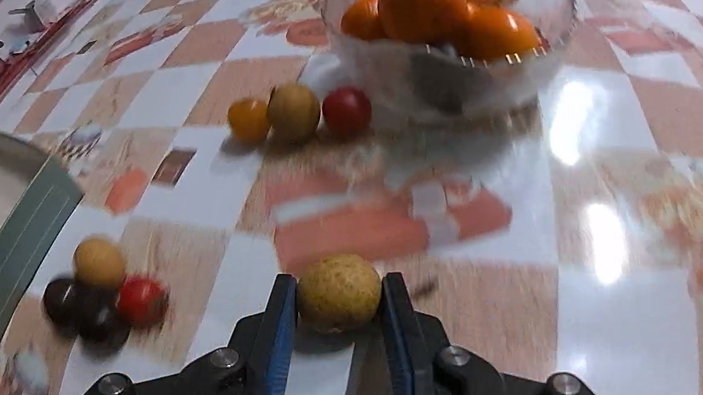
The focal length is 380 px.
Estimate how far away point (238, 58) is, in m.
0.243
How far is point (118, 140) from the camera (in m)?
0.220
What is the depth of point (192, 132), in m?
0.206
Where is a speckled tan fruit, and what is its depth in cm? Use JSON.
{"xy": [339, 293], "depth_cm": 10.8}
